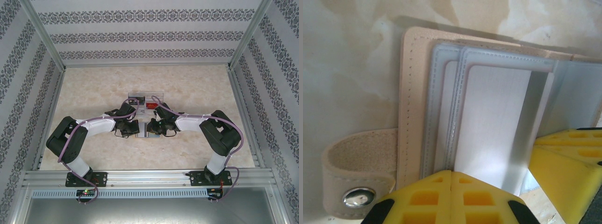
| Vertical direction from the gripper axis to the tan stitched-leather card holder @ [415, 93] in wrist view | Up. |
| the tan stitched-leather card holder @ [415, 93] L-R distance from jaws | Left by 15 mm. |
